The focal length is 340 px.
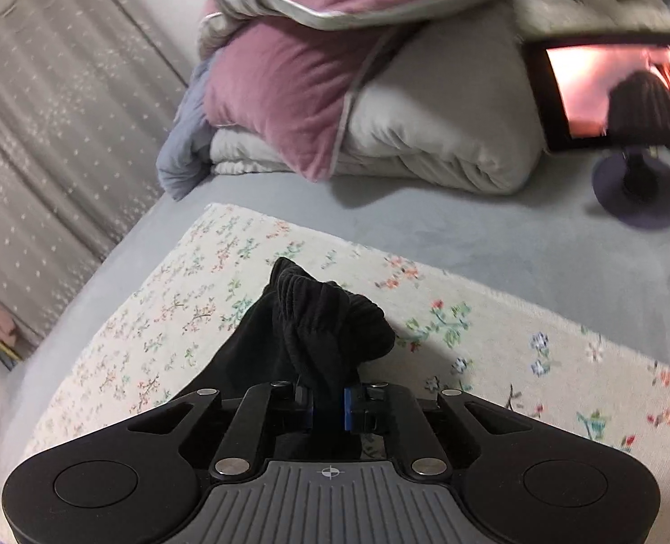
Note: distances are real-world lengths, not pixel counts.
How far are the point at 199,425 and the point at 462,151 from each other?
0.211 meters

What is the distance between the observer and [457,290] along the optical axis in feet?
0.637

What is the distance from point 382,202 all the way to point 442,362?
7.29 inches

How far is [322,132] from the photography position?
28.4cm

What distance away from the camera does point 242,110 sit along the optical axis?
0.346 meters

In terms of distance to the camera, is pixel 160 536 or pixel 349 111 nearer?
pixel 160 536

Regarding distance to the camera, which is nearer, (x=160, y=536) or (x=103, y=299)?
(x=160, y=536)

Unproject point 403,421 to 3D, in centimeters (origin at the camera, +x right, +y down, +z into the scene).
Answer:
(1.6, 3.5, 7.2)

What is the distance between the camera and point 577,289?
0.497 feet

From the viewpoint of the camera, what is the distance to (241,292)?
33.9 centimetres

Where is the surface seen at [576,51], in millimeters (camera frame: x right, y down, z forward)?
(127, -120, 115)

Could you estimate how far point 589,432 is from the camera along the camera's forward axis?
10.3 centimetres

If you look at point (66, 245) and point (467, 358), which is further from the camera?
point (66, 245)

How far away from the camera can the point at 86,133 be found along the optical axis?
1.592m

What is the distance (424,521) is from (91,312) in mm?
933

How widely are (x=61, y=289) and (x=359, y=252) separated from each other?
2292 millimetres

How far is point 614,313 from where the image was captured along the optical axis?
5.11 inches

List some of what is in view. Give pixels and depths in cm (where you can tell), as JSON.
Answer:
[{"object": "floral sheet", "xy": [534, 350], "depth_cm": 14.5}, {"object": "black pants", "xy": [327, 332]}]
